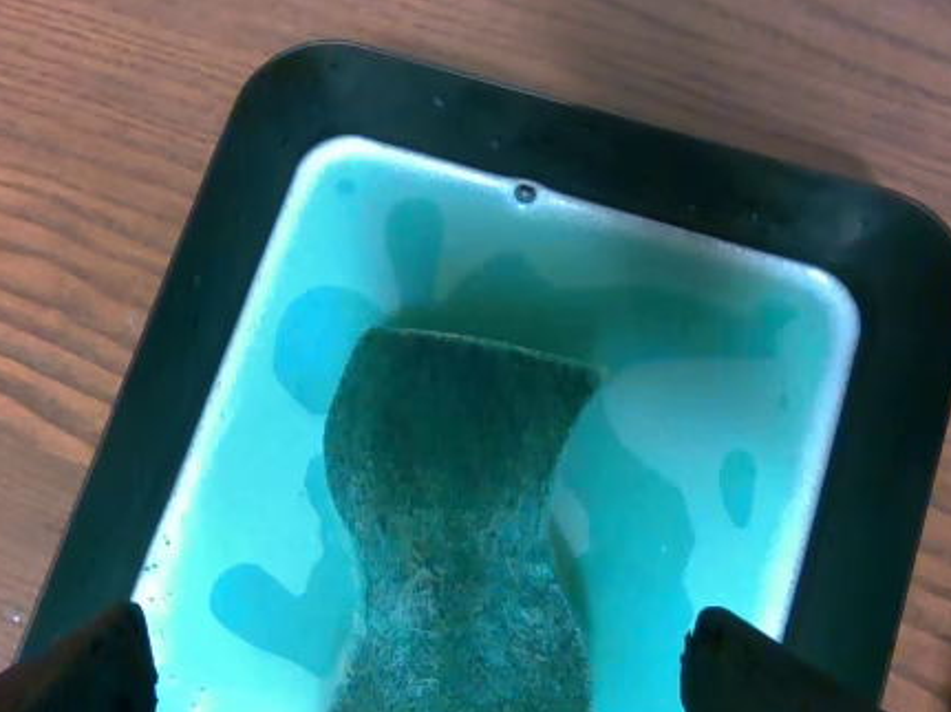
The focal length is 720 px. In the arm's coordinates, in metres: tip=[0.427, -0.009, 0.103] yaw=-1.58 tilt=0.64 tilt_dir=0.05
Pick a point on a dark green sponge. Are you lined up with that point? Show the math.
Dark green sponge: at (457, 543)
Going straight down, the gripper lands at: (425, 591)
Offset right in the picture ≈ 0.007 m
Offset up in the picture ≈ 0.012 m
Picture right, in the arm's axes = (cos(yaw), sin(yaw)) = (cos(-1.58), sin(-1.58)) = (-0.009, -1.000)
Picture up, in the arm's axes = (-sin(yaw), cos(yaw)) = (1.000, -0.009)
Move = offset right × picture right + offset up × picture up = 0.007 × (-0.009, -1.000) + 0.012 × (1.000, -0.009) = (0.012, -0.007) m
Goal = tip + move = (0.427, -0.009) + (0.012, -0.007) = (0.439, -0.016) m
Distance to move = √(0.012² + (-0.007)²) = 0.014 m
Lined up (within 0.02 m)? 0.014 < 0.02, so yes
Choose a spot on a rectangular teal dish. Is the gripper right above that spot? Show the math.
Rectangular teal dish: at (259, 303)
Going straight down, the gripper lands at: (425, 591)
Offset right in the picture ≈ -0.052 m
Offset up in the picture ≈ 0.080 m
Picture right, in the arm's axes = (cos(yaw), sin(yaw)) = (cos(-1.58), sin(-1.58)) = (-0.009, -1.000)
Picture up, in the arm's axes = (-sin(yaw), cos(yaw)) = (1.000, -0.009)
Move = offset right × picture right + offset up × picture up = -0.052 × (-0.009, -1.000) + 0.080 × (1.000, -0.009) = (0.080, 0.051) m
Goal = tip + move = (0.427, -0.009) + (0.080, 0.051) = (0.507, 0.042) m
Distance to move = √(0.080² + 0.051²) = 0.095 m
Lined up (within 0.02 m)? 0.095 ≥ 0.02, so no
